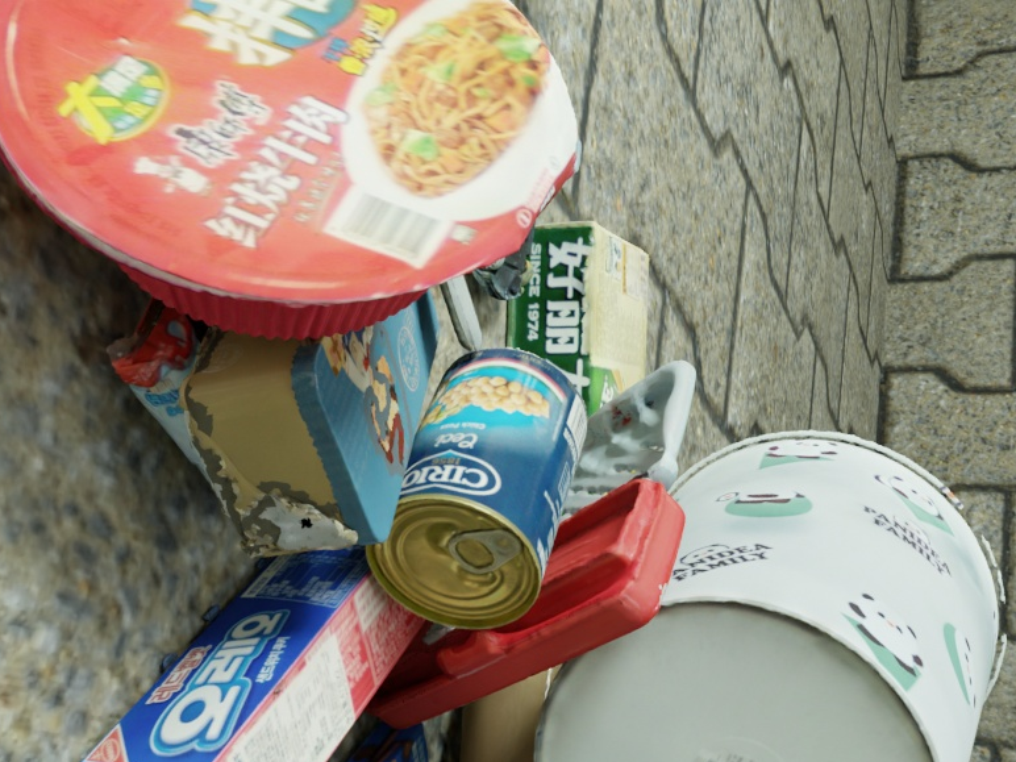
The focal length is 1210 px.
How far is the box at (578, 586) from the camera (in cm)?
60.0
